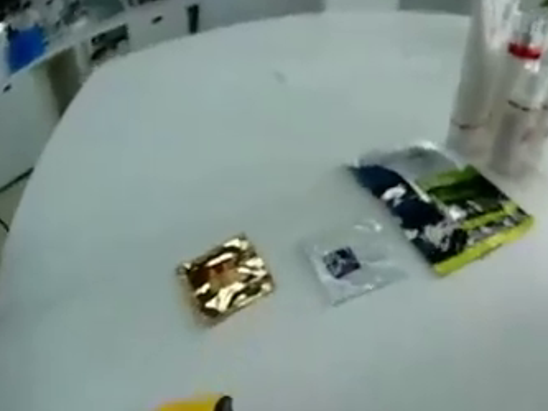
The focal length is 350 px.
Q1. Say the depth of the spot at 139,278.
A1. roughly 270 millimeters

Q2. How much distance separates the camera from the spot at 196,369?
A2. roughly 204 millimeters

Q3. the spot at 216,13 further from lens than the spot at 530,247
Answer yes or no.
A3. yes

